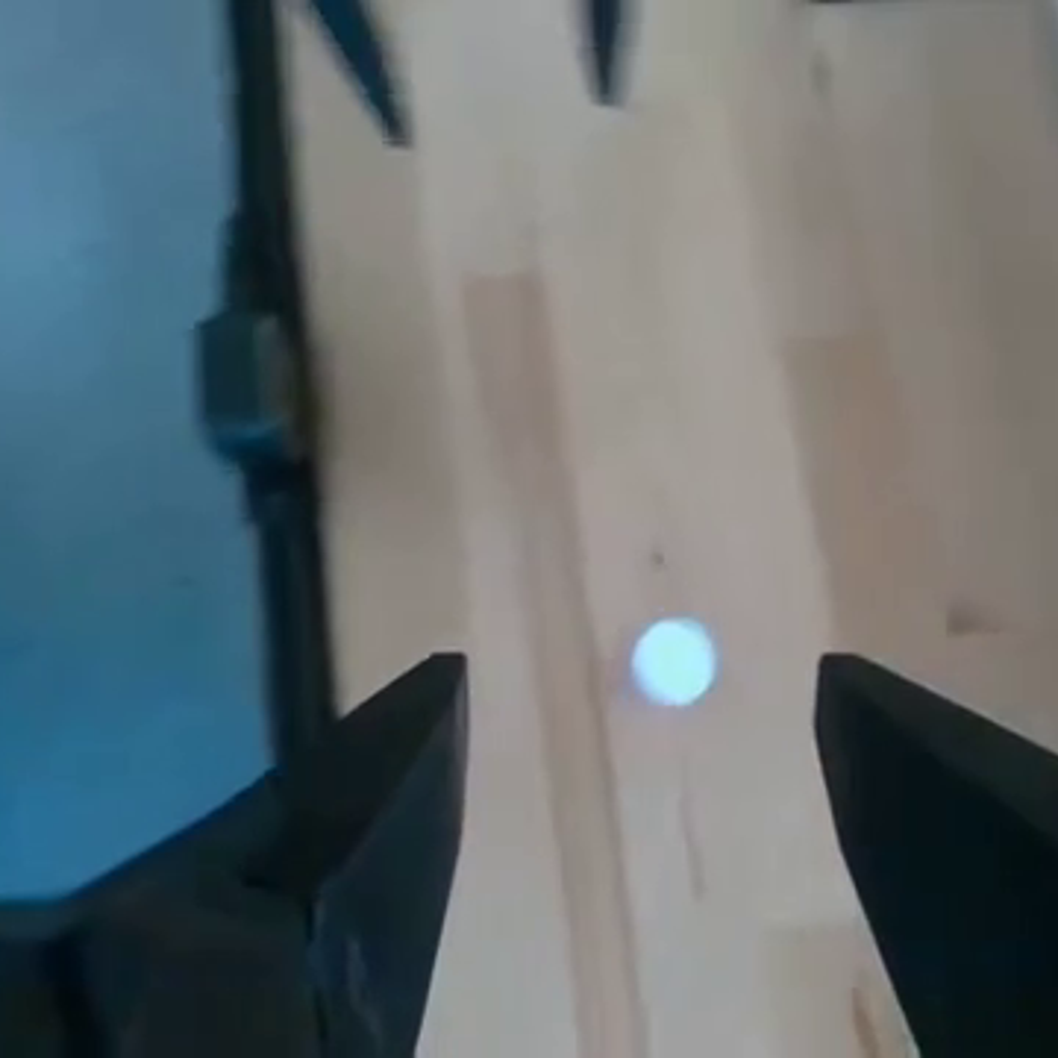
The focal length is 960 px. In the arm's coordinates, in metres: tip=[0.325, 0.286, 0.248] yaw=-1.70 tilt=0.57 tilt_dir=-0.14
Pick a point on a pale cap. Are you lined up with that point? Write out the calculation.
Pale cap: pixel (671, 662)
Spot straight below the gripper: (594, 723)
Gap right in the image: about 0.024 m
Gap up in the image: about 0.018 m
Image right, in the arm's axes = (cos(yaw), sin(yaw)) = (cos(-1.70), sin(-1.70)) = (-0.129, -0.992)
Image up, in the arm's axes = (-sin(yaw), cos(yaw)) = (0.992, -0.129)
Move = gap right * image right + gap up * image up = 0.024 * (-0.129, -0.992) + 0.018 * (0.992, -0.129) = (0.015, -0.026) m
New position = tip + move = (0.325, 0.286) + (0.015, -0.026) = (0.340, 0.260) m
Length of the move = sqrt(0.015^2 + (-0.026)^2) = 0.030 m
Lined up (within 0.02 m)? 0.030 >= 0.02, so no
